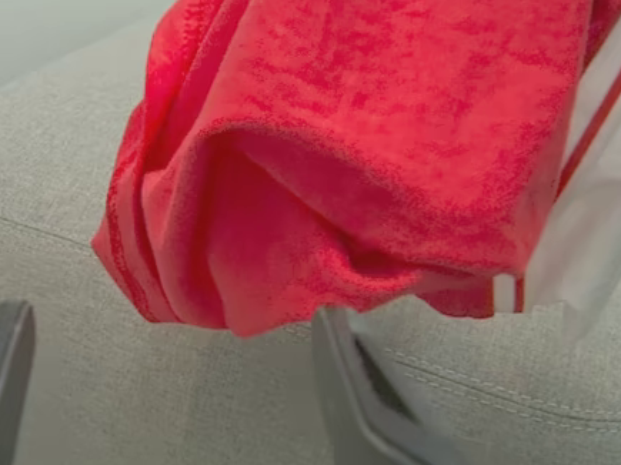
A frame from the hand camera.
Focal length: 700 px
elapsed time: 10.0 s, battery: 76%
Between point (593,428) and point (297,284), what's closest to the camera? point (297,284)
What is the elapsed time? The elapsed time is 10.0 s.
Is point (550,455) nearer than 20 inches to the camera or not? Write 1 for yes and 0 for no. 1
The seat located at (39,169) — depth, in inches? 17.4 inches
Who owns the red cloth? The photo can't show who owns it.
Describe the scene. A bunched red cloth with a small white tag hangs in front of a pale grey, fabric-covered surface with stitched seams. Grey gripper fingers show at the bottom and left edges of the view.
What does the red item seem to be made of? Soft fabric
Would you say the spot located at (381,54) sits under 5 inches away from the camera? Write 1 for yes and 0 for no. 0
